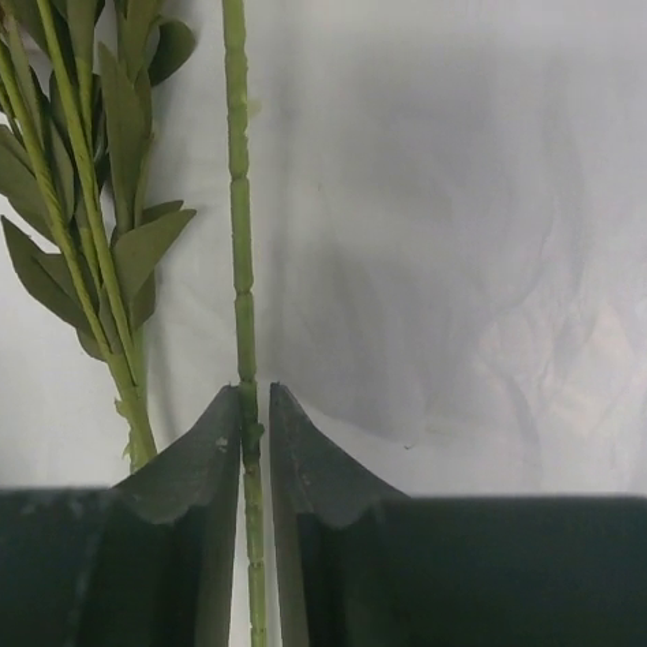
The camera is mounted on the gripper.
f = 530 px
Depth-wise, along the approach, the stem seen at (232,30) lies in front of the fingers by 3.0 inches.
